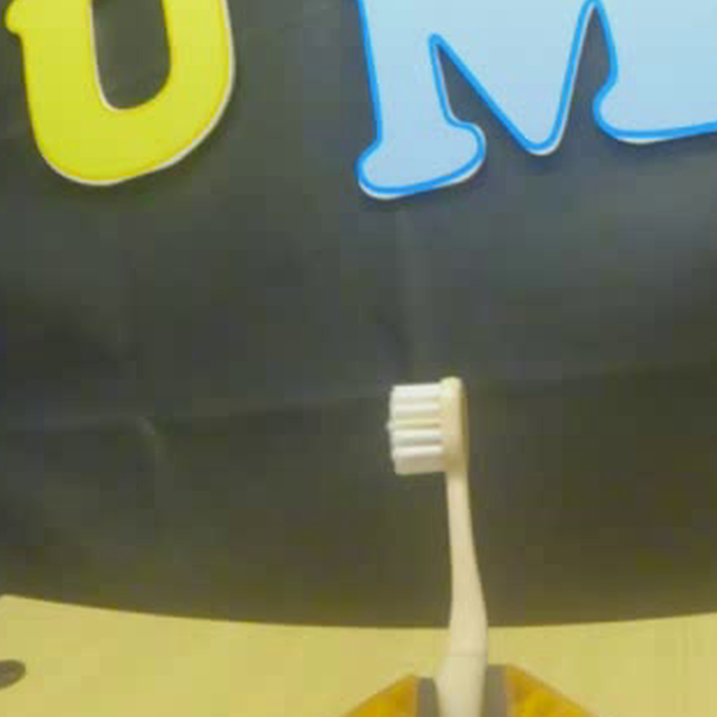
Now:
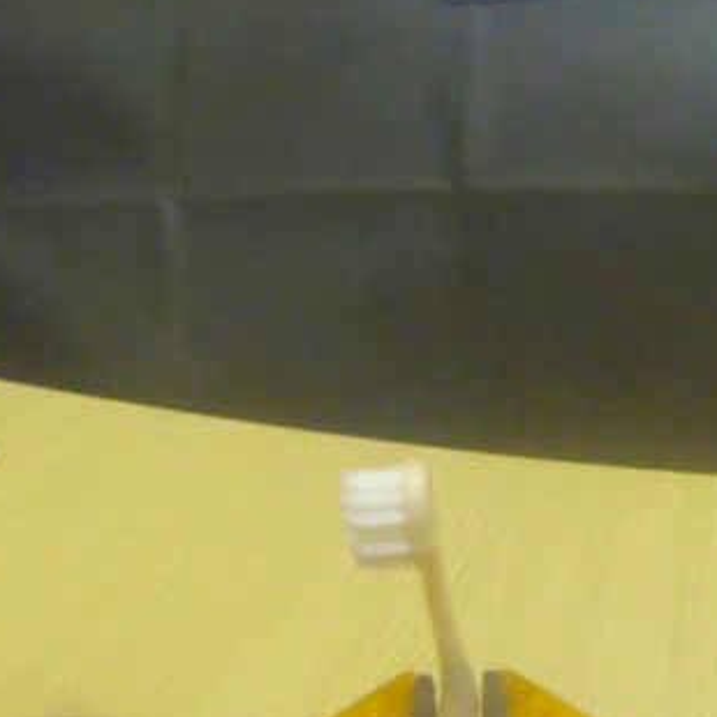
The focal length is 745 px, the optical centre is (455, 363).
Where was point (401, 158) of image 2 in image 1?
[354, 364]
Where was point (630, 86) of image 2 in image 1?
[552, 271]
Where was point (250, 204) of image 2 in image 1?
[223, 417]
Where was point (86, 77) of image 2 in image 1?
[46, 300]
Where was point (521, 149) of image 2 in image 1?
[463, 343]
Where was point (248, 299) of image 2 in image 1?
[236, 505]
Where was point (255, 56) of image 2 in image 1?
[202, 276]
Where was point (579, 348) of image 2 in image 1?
[550, 517]
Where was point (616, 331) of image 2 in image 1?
[581, 498]
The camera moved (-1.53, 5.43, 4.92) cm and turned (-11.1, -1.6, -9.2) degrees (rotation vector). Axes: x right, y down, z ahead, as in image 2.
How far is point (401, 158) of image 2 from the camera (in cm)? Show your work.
Same point in image 1: (354, 364)
Lens distortion: too large to triangulate
Depth by eye ≈ 58.9 cm
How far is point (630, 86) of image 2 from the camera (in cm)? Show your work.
Same point in image 1: (552, 271)
Lens distortion: too large to triangulate
Depth by eye ≈ 51.0 cm
